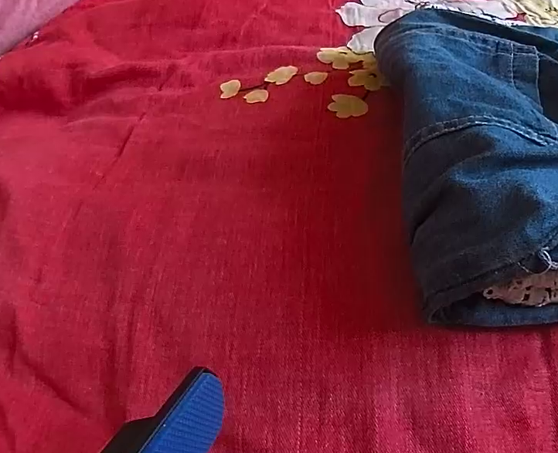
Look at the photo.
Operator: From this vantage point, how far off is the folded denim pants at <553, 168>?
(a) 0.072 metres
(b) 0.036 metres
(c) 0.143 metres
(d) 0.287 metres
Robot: (c)
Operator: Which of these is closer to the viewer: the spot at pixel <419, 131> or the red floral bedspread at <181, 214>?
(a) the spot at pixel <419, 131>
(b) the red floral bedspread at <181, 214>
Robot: (a)
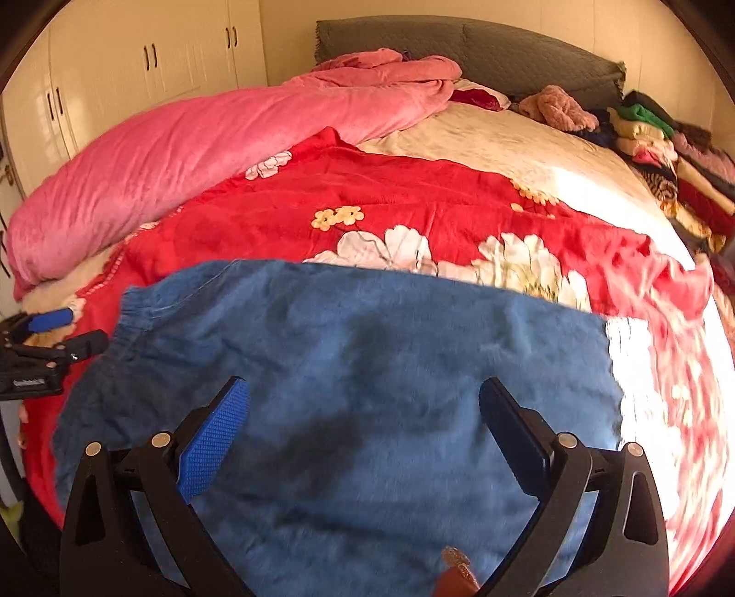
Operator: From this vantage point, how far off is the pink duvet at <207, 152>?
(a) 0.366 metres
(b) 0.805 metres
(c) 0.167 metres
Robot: (a)
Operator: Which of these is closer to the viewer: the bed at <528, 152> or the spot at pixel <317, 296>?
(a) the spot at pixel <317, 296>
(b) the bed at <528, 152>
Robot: (a)
